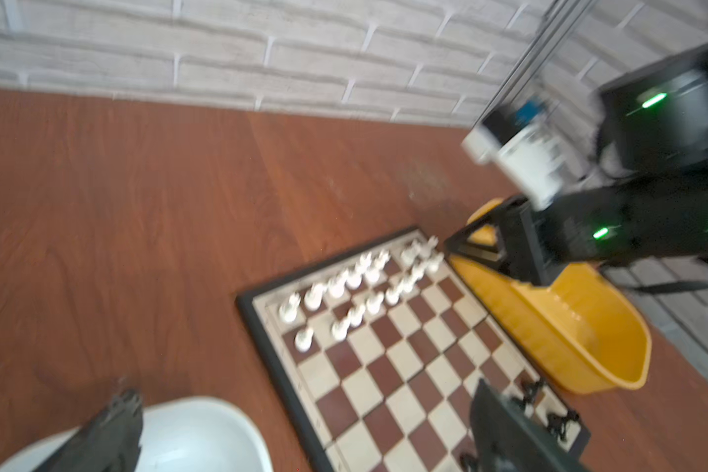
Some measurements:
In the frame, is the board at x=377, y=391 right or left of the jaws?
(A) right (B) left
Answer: (A) right
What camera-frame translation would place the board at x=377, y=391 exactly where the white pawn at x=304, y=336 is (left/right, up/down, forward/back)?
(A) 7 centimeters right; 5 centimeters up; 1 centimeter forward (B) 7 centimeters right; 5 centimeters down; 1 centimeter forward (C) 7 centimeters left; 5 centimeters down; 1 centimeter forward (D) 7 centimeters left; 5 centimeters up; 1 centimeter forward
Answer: (D) 7 centimeters left; 5 centimeters up; 1 centimeter forward
